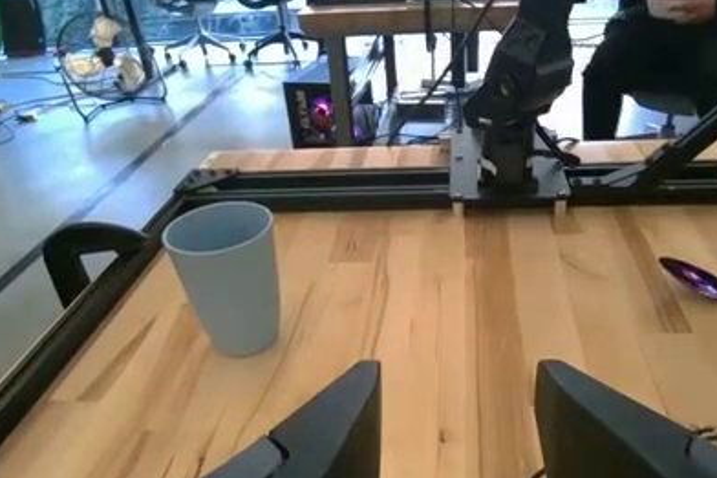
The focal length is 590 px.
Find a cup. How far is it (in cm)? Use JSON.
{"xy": [235, 255], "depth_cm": 41.4}
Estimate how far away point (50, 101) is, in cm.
406.5
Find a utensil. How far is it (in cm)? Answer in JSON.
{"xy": [690, 273], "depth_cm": 51.3}
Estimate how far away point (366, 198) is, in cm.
67.7
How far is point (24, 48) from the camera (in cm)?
439.8
